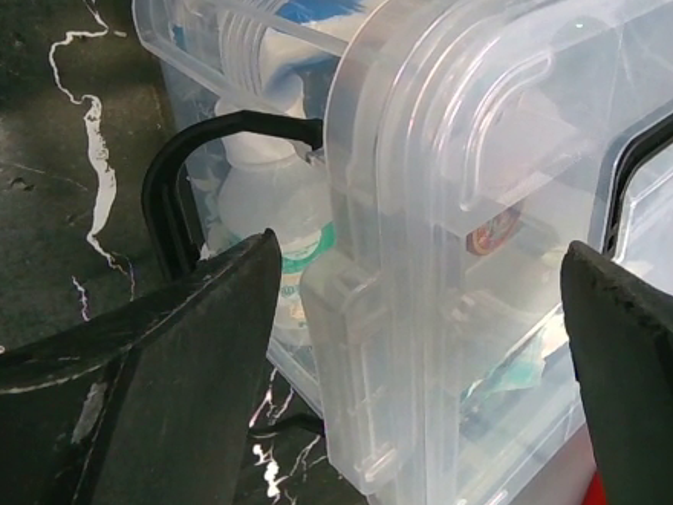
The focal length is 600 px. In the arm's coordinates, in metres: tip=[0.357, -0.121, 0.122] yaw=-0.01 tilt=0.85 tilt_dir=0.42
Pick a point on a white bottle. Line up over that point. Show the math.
White bottle: at (248, 210)
Spot straight below the gripper: (415, 248)
Gap right in the picture ~ -0.009 m
Gap up in the picture ~ -0.019 m (measured in the arm's xy plane; from this camera angle, the point appears above the landing spot)
Picture right, in the arm's axes = (cos(yaw), sin(yaw)) = (cos(-0.01), sin(-0.01)) = (1.000, -0.010)
Picture up, in the arm's axes = (-sin(yaw), cos(yaw)) = (0.010, 1.000)
Move = gap right * picture right + gap up * picture up = -0.009 * (1.000, -0.010) + (-0.019) * (0.010, 1.000) = (-0.009, -0.019) m
Goal = tip + move = (0.357, -0.121) + (-0.009, -0.019) = (0.348, -0.140) m
Length of the move = sqrt((-0.009)**2 + (-0.019)**2) = 0.021 m
Lined up before the move (within 0.02 m)? 0.021 >= 0.02, so no
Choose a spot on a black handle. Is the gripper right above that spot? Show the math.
Black handle: at (164, 213)
Spot straight below the gripper: (415, 248)
Gap right in the picture ~ -0.044 m
Gap up in the picture ~ 0.013 m
Picture right, in the arm's axes = (cos(yaw), sin(yaw)) = (cos(-0.01), sin(-0.01)) = (1.000, -0.010)
Picture up, in the arm's axes = (-sin(yaw), cos(yaw)) = (0.010, 1.000)
Move = gap right * picture right + gap up * picture up = -0.044 * (1.000, -0.010) + 0.013 * (0.010, 1.000) = (-0.044, 0.013) m
Goal = tip + move = (0.357, -0.121) + (-0.044, 0.013) = (0.313, -0.108) m
Length of the move = sqrt((-0.044)**2 + 0.013**2) = 0.046 m
Lined up (within 0.02 m)? 0.046 >= 0.02, so no
